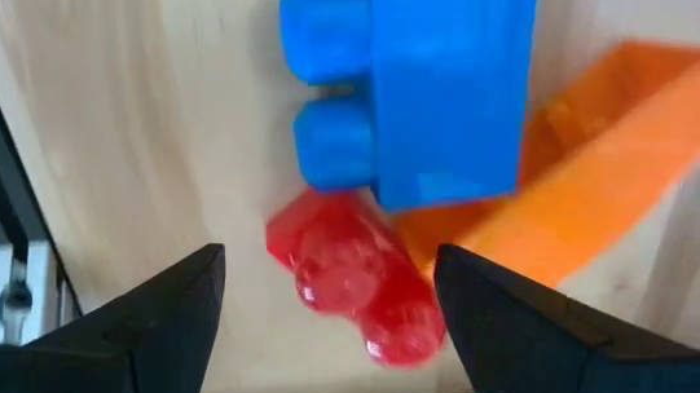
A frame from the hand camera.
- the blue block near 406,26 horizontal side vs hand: Right
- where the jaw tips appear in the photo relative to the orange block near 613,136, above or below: Below
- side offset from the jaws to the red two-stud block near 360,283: 9 mm right
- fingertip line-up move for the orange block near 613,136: 79 mm right; 29 mm up
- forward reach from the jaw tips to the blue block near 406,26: 8 mm
